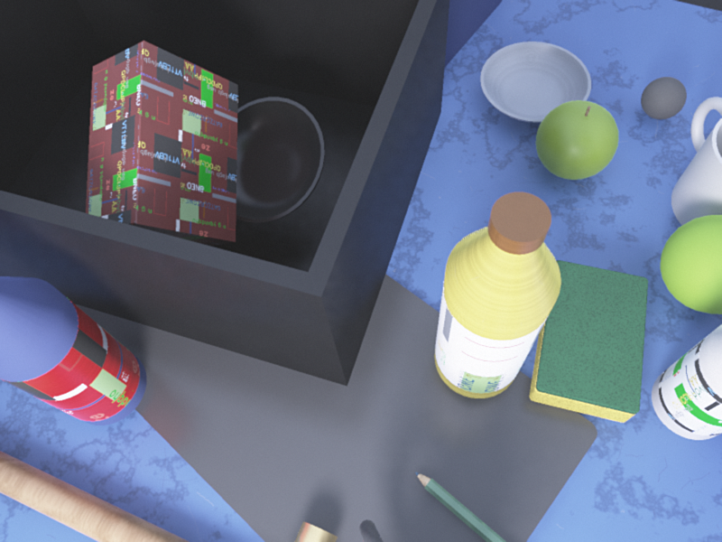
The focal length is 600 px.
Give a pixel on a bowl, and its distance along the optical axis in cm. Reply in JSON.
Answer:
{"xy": [276, 158], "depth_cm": 52.1}

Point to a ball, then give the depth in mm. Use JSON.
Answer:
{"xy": [663, 98], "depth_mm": 560}

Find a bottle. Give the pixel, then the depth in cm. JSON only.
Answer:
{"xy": [496, 297], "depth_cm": 33.0}

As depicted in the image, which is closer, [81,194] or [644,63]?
[81,194]

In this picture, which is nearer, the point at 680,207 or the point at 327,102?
the point at 680,207

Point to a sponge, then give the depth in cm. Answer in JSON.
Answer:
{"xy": [593, 343], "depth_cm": 45.3}

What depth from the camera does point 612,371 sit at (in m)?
0.44

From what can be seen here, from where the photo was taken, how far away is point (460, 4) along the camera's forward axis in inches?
23.34

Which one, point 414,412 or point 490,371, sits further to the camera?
point 414,412

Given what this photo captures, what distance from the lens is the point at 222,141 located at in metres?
0.46

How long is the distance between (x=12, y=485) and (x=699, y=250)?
0.54 metres

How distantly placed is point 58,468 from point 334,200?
0.32 meters

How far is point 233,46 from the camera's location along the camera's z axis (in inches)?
23.80

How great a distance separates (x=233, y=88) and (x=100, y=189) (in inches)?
5.12

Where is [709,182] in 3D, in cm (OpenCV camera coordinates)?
(28.2, -7.1, 48.3)

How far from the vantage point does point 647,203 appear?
54.7cm

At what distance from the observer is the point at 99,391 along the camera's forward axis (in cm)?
43.3

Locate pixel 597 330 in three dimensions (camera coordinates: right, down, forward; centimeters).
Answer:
(18.1, 4.5, 45.8)

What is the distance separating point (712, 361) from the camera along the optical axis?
1.229ft

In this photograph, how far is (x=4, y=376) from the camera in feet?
1.20

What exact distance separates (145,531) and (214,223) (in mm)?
224
